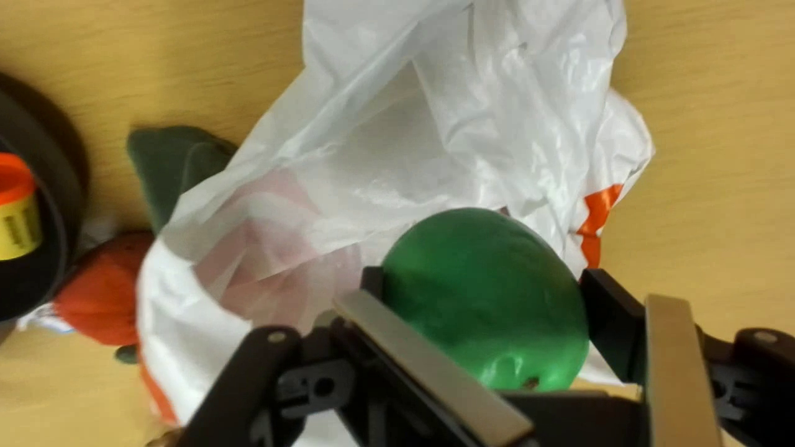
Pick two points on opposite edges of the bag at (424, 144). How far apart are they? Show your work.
True size ≈ 21.9 cm
Edge pixels: (153, 246), (610, 75)
Size in pixels = sqrt((610 - 153)^2 + (246 - 75)^2) = 488 px
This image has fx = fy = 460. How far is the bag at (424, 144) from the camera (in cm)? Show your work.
Distance from the camera = focal length * true size / size in pixels = 460 * 21.9 / 488 = 20.6 cm
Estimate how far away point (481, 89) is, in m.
0.214
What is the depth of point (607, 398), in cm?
9.4
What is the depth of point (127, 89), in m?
0.280
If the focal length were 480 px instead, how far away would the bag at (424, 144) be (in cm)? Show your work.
Distance from the camera = focal length * true size / size in pixels = 480 * 21.9 / 488 = 21.5 cm
